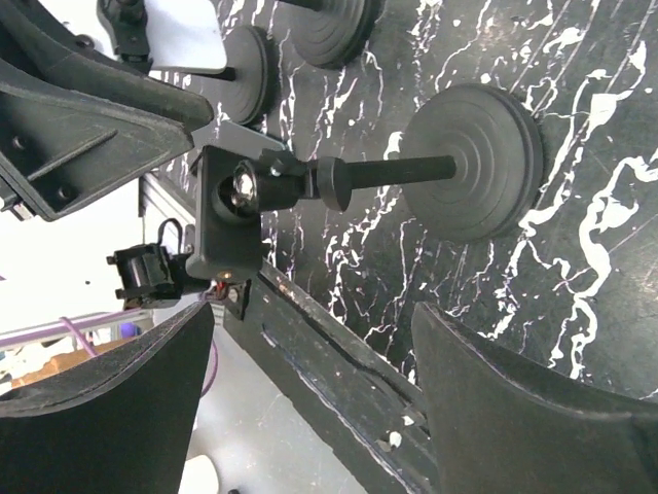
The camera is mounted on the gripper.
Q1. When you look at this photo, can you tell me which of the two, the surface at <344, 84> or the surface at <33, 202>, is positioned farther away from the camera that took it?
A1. The surface at <344, 84>

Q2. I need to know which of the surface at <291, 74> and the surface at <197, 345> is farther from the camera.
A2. The surface at <291, 74>

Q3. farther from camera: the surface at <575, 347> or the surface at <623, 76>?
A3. The surface at <575, 347>

